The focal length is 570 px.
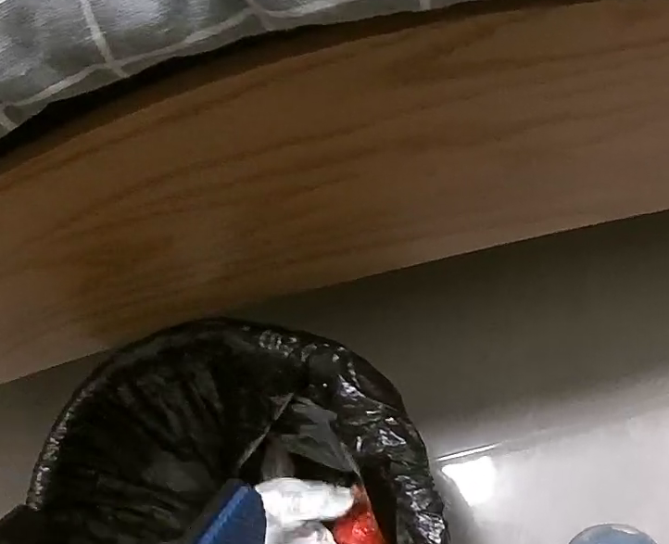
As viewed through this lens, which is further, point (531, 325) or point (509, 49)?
point (531, 325)

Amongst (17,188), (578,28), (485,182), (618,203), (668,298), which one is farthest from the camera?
(668,298)

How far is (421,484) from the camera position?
0.268 meters

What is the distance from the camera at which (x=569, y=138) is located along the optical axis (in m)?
0.240

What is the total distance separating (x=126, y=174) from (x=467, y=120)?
0.143 m

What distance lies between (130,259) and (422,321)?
0.356 metres

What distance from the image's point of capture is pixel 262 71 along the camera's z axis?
193 mm

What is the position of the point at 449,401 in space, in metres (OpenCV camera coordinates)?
(0.108, 0.124, 0.528)

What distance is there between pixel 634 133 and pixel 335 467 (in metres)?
0.344

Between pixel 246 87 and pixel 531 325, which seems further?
pixel 531 325

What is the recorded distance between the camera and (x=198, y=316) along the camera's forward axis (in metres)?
0.344

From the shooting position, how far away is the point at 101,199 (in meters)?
0.237

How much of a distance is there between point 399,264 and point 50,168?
0.196 metres

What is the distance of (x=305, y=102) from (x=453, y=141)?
0.068m

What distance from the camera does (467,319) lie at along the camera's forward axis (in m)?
0.560

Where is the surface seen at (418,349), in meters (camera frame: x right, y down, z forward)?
(0.083, 0.077, 0.561)

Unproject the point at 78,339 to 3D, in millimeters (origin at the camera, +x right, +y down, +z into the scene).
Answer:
(-169, 38, 343)

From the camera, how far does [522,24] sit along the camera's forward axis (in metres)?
0.183

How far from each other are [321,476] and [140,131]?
36.7 cm

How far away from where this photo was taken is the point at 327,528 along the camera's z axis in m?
0.468

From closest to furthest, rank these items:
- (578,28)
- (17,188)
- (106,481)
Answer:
(578,28) → (17,188) → (106,481)

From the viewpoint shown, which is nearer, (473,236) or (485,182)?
(485,182)

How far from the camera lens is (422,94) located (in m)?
0.211
